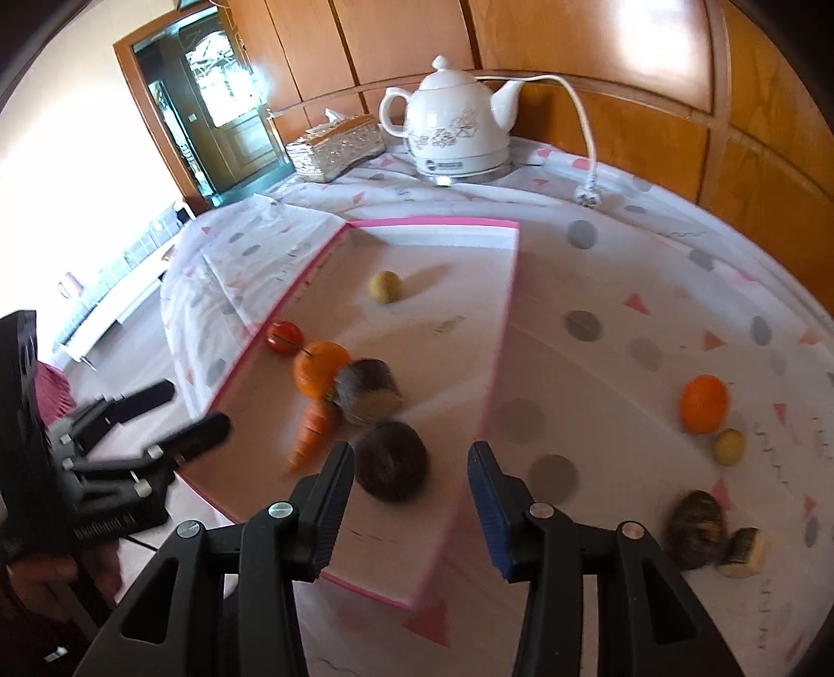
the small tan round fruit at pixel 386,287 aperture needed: 3 centimetres
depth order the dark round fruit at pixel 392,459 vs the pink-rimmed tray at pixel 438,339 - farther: the pink-rimmed tray
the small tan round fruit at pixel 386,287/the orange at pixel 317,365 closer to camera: the orange
